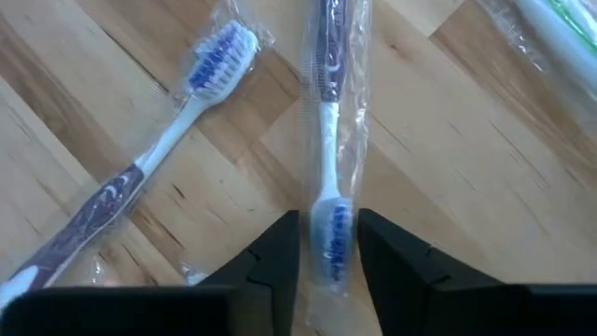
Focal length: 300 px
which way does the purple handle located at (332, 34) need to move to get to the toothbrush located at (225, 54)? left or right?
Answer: Left.
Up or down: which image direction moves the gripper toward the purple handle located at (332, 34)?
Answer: Up.
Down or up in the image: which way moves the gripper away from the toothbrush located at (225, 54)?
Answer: Down.
